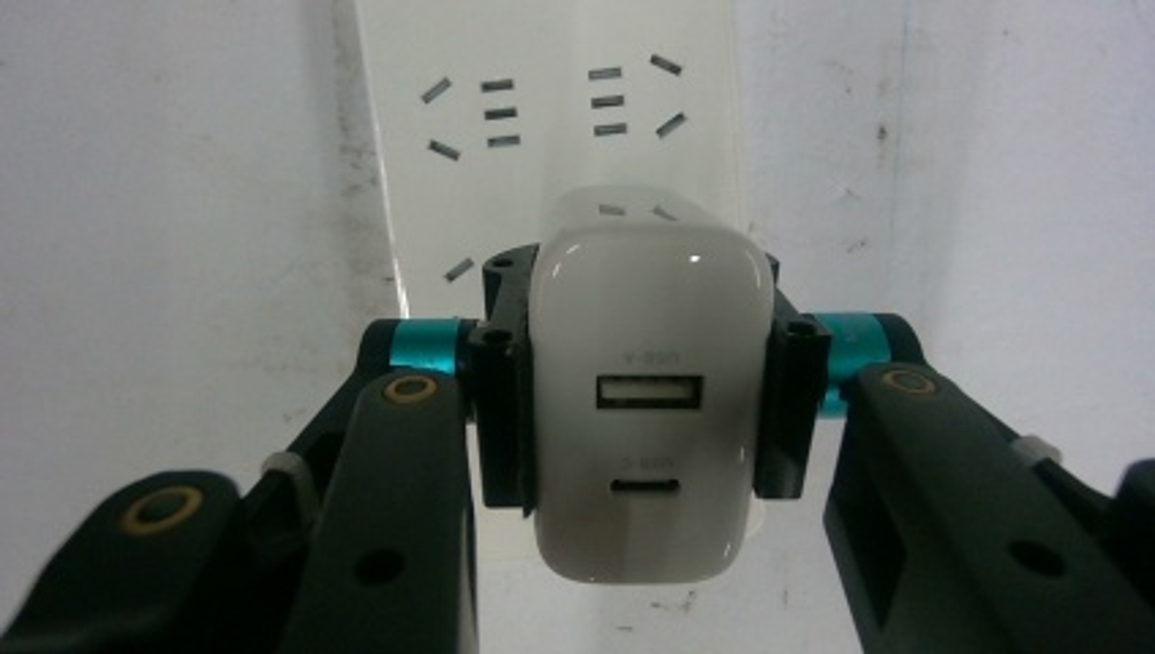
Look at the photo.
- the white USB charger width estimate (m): 0.034
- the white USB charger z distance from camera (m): 0.089
